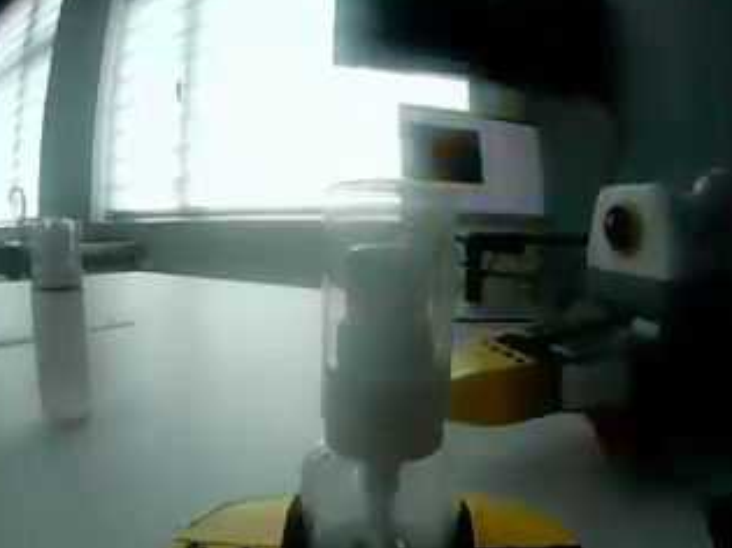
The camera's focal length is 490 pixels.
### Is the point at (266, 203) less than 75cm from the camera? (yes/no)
No.

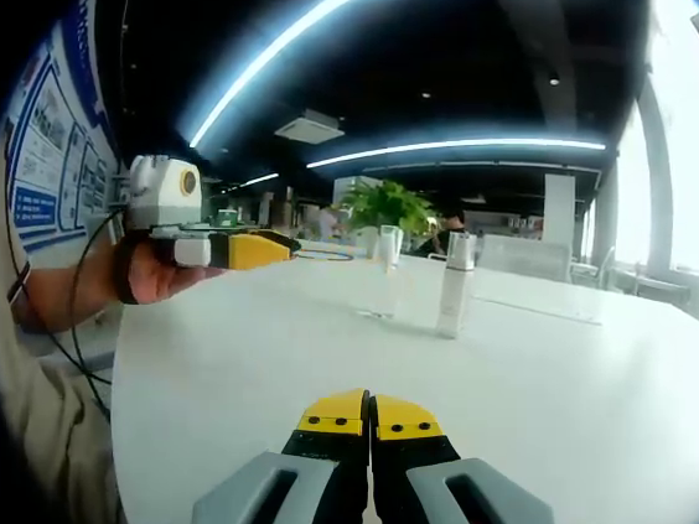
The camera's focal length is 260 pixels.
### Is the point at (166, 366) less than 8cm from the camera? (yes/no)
No.

